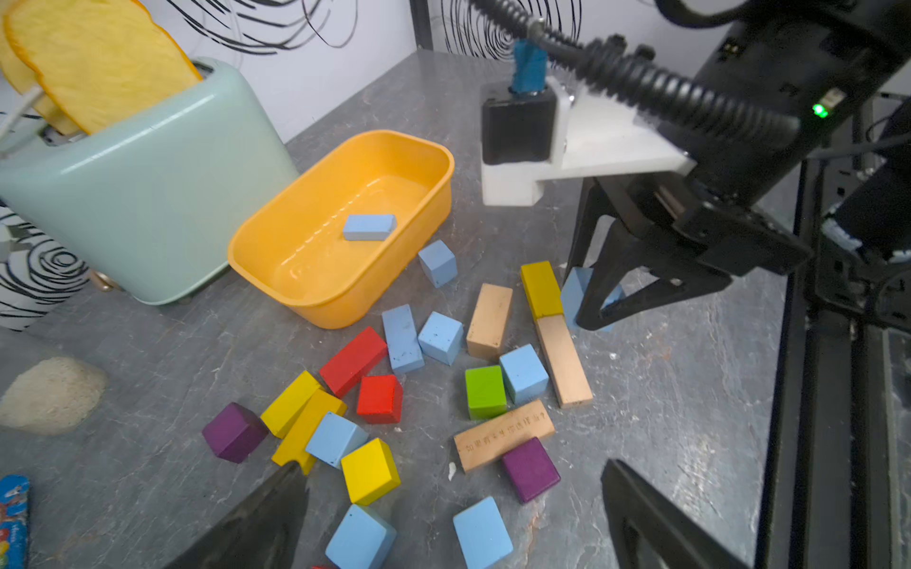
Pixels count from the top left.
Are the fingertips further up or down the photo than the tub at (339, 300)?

down

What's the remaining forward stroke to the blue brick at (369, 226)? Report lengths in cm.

31.3

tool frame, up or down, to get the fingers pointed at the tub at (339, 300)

down

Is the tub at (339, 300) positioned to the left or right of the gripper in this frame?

left

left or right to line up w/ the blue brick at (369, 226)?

left

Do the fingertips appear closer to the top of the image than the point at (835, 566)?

yes

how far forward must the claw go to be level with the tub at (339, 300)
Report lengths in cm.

18.6

